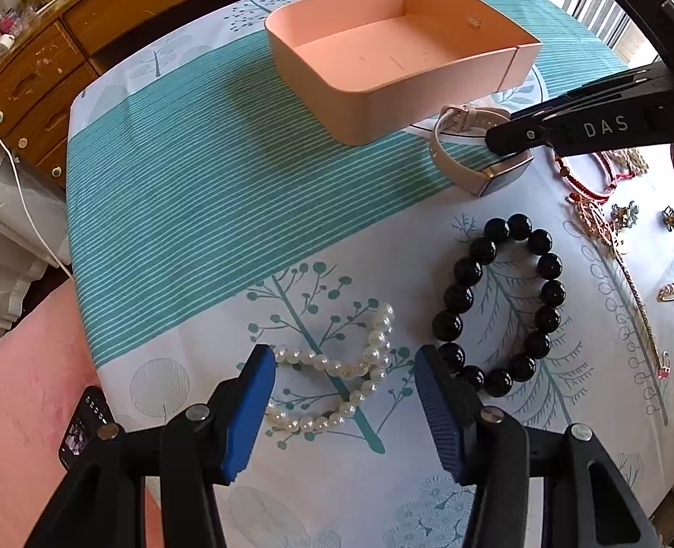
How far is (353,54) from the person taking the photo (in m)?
0.21

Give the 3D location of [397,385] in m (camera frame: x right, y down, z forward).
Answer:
(0.030, 0.055, 0.148)

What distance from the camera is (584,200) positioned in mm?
166

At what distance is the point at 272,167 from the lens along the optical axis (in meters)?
0.18

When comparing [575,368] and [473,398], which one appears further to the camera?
[575,368]

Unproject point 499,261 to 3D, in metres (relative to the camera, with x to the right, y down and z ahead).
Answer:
(0.091, -0.007, 0.162)

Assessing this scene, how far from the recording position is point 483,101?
0.640 ft

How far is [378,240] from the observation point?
0.17m

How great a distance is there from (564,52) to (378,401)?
1.295ft

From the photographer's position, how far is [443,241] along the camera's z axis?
6.56 inches

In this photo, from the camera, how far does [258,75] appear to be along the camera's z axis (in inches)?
8.27

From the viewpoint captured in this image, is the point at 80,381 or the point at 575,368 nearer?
the point at 575,368

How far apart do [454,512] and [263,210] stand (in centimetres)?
20.2

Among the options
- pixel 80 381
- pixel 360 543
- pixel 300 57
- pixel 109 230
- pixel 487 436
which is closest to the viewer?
pixel 487 436

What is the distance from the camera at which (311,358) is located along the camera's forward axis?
0.503ft

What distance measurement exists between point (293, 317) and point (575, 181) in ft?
0.69

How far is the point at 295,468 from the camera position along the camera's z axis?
0.454 feet

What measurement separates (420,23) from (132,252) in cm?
31.1

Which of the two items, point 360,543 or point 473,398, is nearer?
point 473,398

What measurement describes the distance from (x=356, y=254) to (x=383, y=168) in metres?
0.06

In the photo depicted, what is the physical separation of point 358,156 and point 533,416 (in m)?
0.18

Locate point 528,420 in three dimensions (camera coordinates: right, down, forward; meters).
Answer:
(0.104, 0.080, 0.137)

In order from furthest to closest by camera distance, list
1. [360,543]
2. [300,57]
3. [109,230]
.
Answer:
[109,230] > [300,57] > [360,543]
